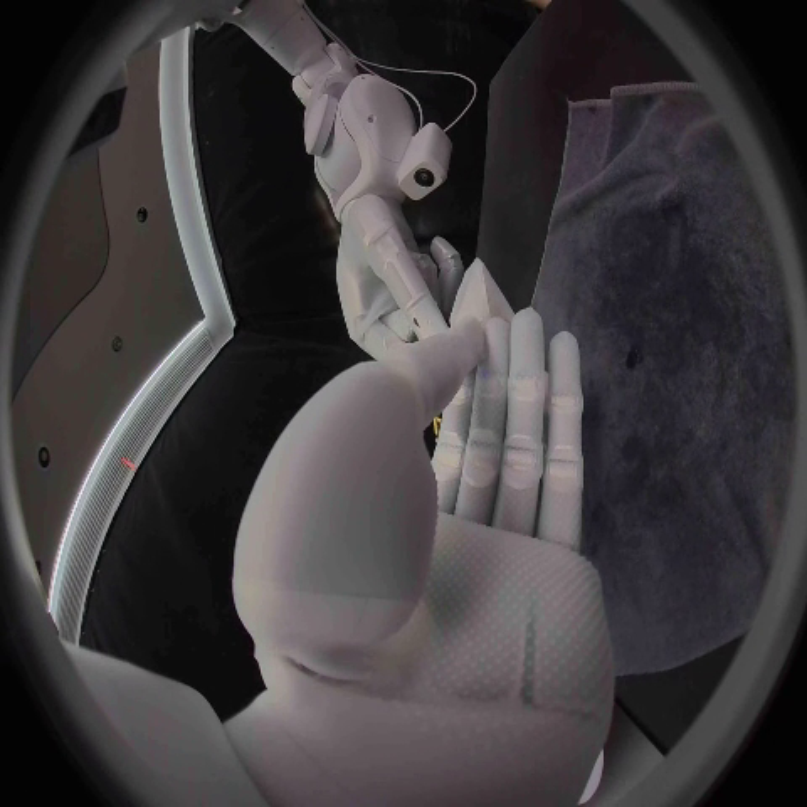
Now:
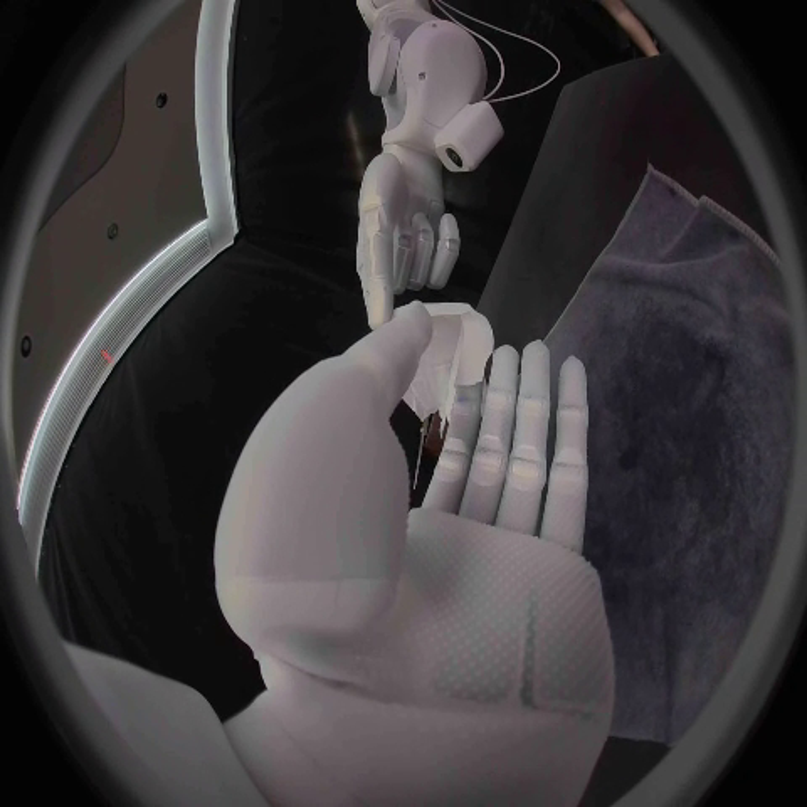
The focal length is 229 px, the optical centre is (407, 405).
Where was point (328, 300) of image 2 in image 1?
[331, 363]
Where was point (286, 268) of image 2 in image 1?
[287, 345]
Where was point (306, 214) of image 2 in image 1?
[296, 290]
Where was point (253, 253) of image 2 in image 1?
[254, 340]
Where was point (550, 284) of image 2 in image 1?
[523, 258]
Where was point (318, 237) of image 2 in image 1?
[311, 309]
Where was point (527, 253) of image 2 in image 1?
[498, 244]
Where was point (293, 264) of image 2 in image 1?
[292, 341]
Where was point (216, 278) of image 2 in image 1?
[222, 371]
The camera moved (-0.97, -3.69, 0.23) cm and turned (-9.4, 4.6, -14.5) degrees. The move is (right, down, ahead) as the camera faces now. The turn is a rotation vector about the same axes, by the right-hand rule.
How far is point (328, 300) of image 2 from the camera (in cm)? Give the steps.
Same point in image 1: (331, 363)
Lens distortion: too large to triangulate
Depth ≈ 110.3 cm
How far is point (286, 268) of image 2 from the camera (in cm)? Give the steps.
Same point in image 1: (287, 345)
Lens distortion: too large to triangulate
Depth ≈ 113.7 cm
